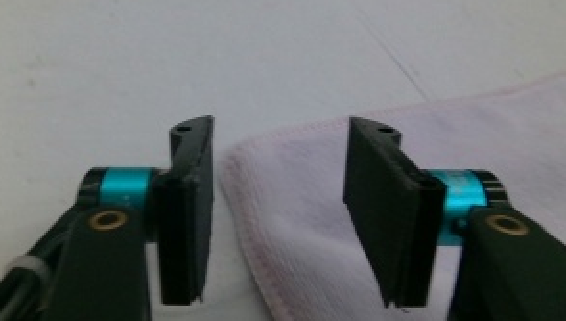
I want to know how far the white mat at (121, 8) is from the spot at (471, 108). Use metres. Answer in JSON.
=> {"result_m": 0.157}
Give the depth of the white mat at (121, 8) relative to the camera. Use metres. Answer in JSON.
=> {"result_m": 0.169}
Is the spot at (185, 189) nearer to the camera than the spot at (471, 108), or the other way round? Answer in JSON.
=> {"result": "spot at (185, 189)"}
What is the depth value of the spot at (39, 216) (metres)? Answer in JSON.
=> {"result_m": 0.117}
